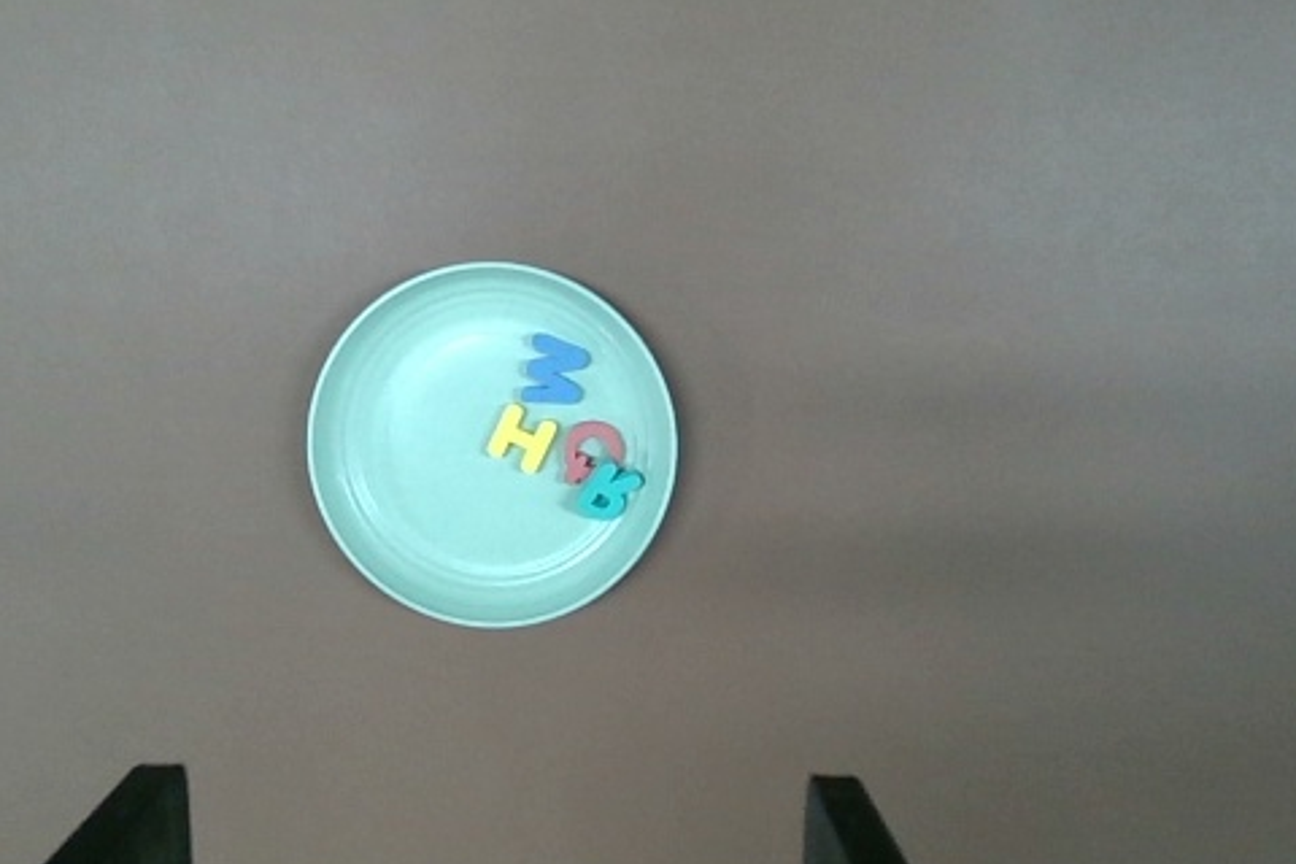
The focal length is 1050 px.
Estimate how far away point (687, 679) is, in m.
0.61
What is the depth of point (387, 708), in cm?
61.5
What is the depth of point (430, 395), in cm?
58.2
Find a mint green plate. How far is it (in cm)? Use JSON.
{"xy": [476, 541], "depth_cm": 59.2}
